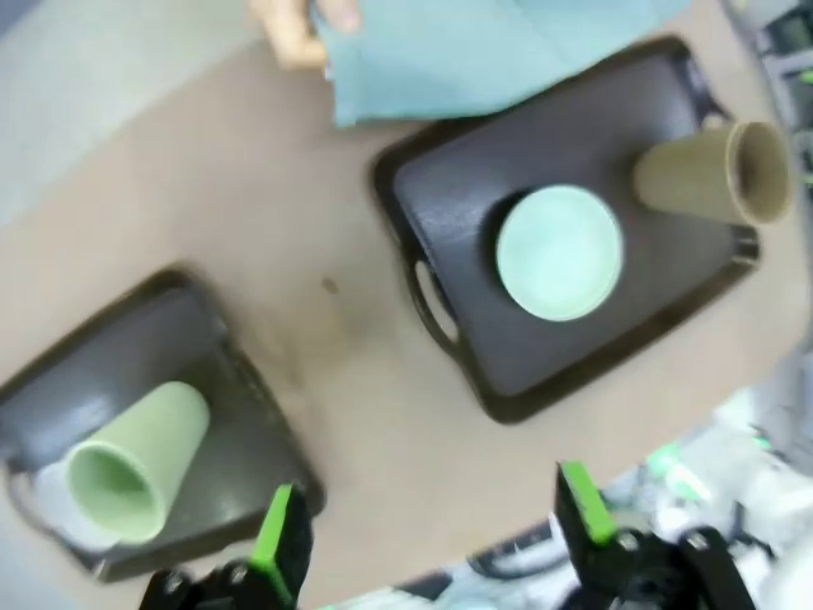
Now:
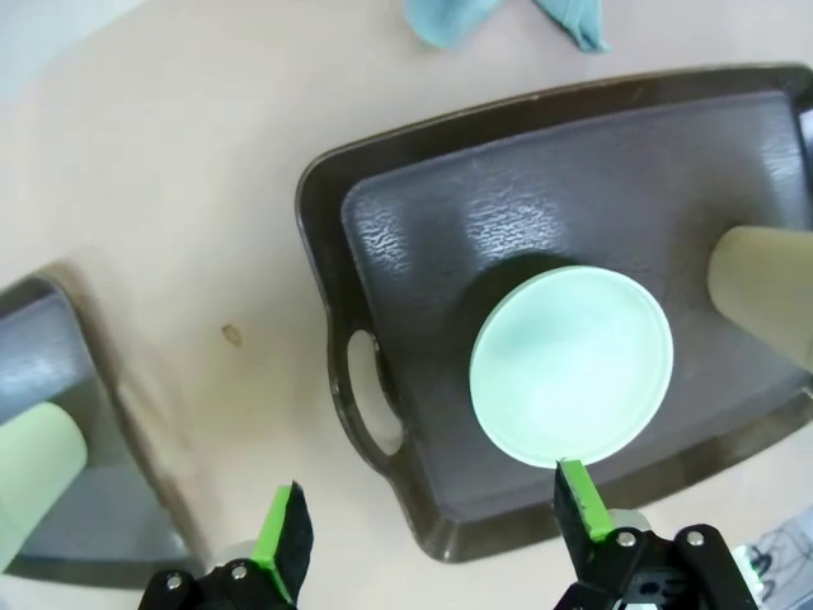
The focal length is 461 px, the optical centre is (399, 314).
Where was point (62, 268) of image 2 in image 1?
[188, 262]
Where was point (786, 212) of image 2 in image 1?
[687, 135]
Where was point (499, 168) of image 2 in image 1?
[484, 144]
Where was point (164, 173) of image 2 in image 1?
[265, 181]
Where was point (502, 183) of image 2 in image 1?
[487, 153]
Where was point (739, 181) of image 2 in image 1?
[645, 121]
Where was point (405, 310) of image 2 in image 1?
[444, 244]
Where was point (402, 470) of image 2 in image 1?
[462, 360]
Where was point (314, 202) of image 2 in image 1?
[374, 184]
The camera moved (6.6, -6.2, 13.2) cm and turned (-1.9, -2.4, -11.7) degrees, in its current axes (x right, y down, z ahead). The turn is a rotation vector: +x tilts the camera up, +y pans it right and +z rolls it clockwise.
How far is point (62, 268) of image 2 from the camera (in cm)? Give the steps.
In image 1: (188, 262)
Lens distortion: too large to triangulate
Estimated depth ≈ 24.6 cm
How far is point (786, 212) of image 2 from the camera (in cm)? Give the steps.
In image 1: (687, 135)
Lens distortion: too large to triangulate
Estimated depth ≈ 27.3 cm
